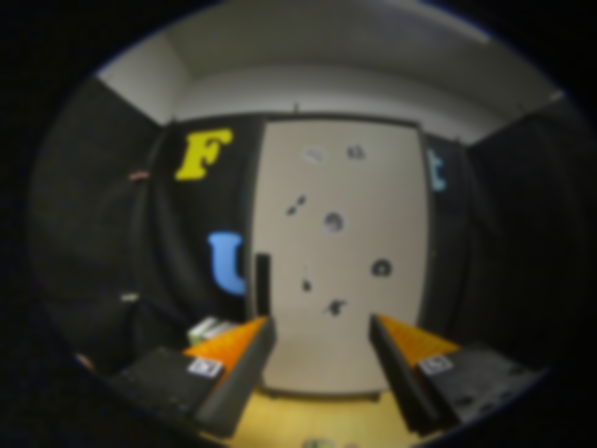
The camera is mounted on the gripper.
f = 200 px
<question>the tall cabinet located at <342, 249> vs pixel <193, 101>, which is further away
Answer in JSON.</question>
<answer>{"answer": "pixel <193, 101>"}</answer>
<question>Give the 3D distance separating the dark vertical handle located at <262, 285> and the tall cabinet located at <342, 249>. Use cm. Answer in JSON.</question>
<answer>{"answer_cm": 18.0}</answer>
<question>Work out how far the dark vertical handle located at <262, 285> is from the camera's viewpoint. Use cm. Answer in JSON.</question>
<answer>{"answer_cm": 39.0}</answer>
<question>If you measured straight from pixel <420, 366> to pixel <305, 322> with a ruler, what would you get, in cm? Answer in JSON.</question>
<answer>{"answer_cm": 35.1}</answer>
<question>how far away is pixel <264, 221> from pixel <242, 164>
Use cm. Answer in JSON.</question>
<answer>{"answer_cm": 67.9}</answer>
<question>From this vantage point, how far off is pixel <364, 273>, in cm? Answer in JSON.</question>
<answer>{"answer_cm": 36.2}</answer>
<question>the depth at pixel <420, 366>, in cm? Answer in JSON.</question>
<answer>{"answer_cm": 5.6}</answer>
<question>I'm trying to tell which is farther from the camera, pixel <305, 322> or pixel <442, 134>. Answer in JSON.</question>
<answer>{"answer": "pixel <442, 134>"}</answer>
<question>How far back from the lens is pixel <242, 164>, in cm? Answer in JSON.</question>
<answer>{"answer_cm": 95.7}</answer>
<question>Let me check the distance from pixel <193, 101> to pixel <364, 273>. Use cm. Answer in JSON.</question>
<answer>{"answer_cm": 168.8}</answer>
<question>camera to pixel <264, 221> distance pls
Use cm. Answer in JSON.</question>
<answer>{"answer_cm": 40.6}</answer>
